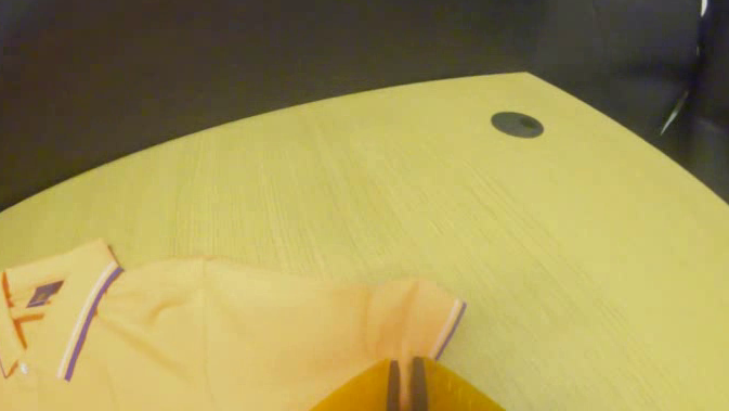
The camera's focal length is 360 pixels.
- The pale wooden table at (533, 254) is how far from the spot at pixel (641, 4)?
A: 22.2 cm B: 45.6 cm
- B
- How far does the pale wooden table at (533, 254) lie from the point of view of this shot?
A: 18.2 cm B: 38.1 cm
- A
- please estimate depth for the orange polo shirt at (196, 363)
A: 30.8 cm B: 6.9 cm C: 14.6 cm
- C
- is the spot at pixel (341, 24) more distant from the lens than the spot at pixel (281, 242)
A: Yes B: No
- A
